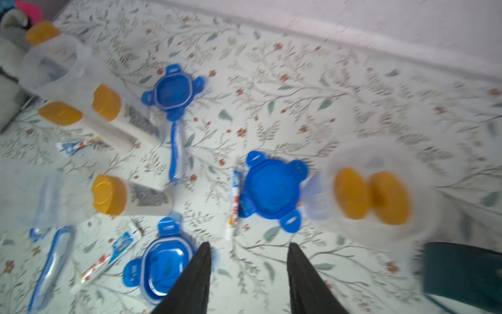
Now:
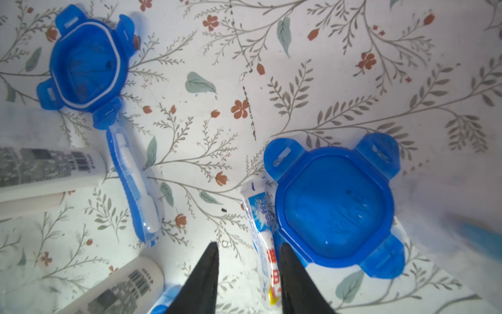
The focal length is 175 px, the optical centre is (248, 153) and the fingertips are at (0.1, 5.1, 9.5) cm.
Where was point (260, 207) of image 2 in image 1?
[237, 176]
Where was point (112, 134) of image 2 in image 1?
[175, 124]
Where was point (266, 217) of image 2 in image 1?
[238, 182]
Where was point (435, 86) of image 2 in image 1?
[330, 148]
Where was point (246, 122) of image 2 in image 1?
[242, 139]
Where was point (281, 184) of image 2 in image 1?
[249, 171]
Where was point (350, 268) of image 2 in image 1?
[273, 220]
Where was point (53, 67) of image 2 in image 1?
[156, 86]
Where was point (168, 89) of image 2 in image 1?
[209, 113]
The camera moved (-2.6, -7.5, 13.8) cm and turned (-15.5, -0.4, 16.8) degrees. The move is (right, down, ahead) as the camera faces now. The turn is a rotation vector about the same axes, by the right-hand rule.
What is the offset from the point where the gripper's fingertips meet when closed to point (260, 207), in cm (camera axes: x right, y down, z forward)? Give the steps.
In image 1: (237, 176)
Lens distortion: small
With the camera's turn undone = (237, 176) rotated by (15.5, 0.4, -16.8) degrees = (238, 131)
Disparity in y = 131 - 207 = -76 px
Pixels from centre = 131 - 153 = -22 px
Depth = (focal length * move down - pixels from centre * move ahead) / disparity = (175 * (-7.5) - (-22) * 13.8) / (-76) = (-1312.5 - (-303.6)) / (-76) = -1008.9 / (-76) = 13.3 cm
Right of the camera: about 0.9 cm
Down from the camera: about 3.8 cm
From the fingertips = (right, down, depth) - fingertips = (0.9, 3.8, 13.3) - (0.1, 5.1, 9.5) = (0.8, -1.3, 3.8) cm
Between the fingers? no
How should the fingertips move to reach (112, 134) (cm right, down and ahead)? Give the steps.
In image 1: (175, 124)
Lens distortion: small
With the camera's turn undone = (175, 124) rotated by (15.5, 0.4, -16.8) degrees = (159, 97)
Disparity in x = 159 - 112 = 47 px
Pixels from centre = 159 - 248 = -89 px
Depth = (focal length * move right - pixels from centre * move ahead) / disparity = (175 * (-2.6) - (-89) * 13.8) / 47 = (-455 - (-1228.2)) / 47 = 773.2 / 47 = 16.5 cm
Right of the camera = (x - centre x) * depth / focal length = (112 - 248) * 16.5 / 175 = -12.8 cm
Down from the camera = (y - centre y) * depth / focal length = (134 - 153) * 16.5 / 175 = -1.8 cm
From the fingertips = (right, down, depth) - fingertips = (-12.8, -1.8, 16.5) - (0.1, 5.1, 9.5) = (-12.9, -6.9, 7.0) cm
Between the fingers? no
